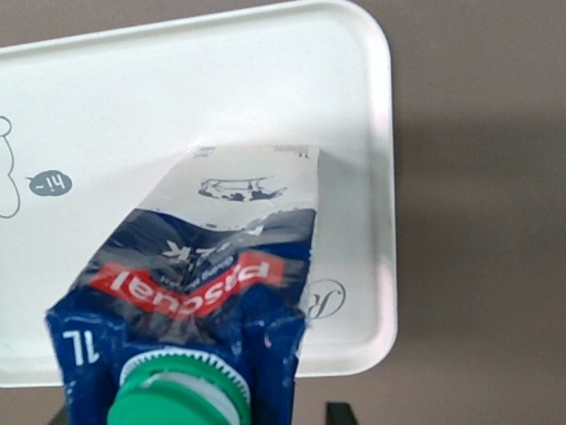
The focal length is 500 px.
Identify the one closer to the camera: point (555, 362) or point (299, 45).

point (299, 45)

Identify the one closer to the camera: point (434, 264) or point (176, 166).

point (176, 166)

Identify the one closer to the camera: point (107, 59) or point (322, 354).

point (107, 59)

